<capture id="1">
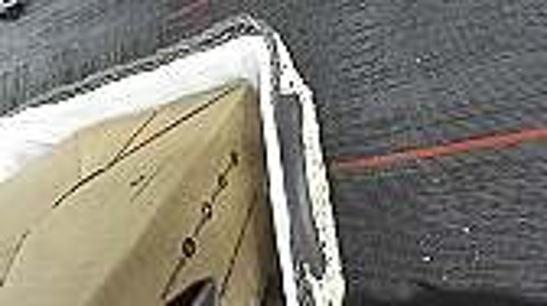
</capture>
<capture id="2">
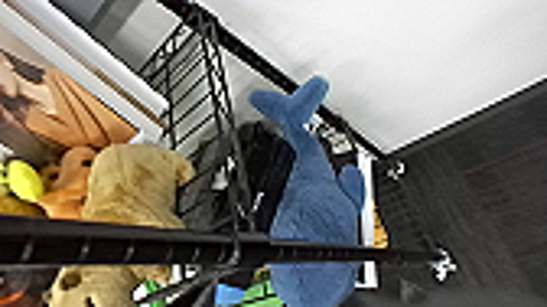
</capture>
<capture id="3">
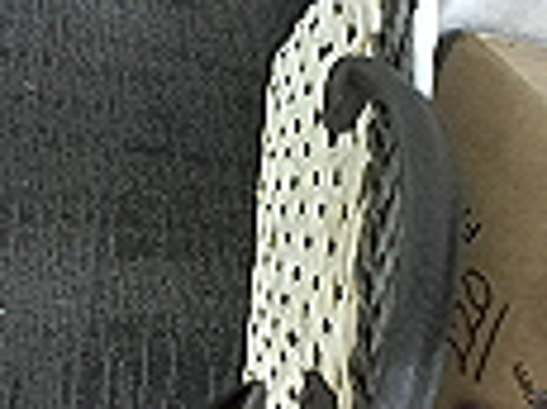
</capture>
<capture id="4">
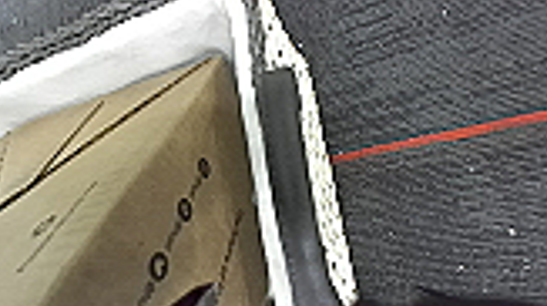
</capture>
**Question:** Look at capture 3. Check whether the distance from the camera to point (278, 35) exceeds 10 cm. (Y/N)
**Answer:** Y

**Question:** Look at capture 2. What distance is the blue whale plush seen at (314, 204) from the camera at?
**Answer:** About 48.6 cm

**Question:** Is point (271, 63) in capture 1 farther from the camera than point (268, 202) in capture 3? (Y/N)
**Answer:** N

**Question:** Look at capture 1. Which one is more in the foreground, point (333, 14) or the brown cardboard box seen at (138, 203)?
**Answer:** The brown cardboard box seen at (138, 203)

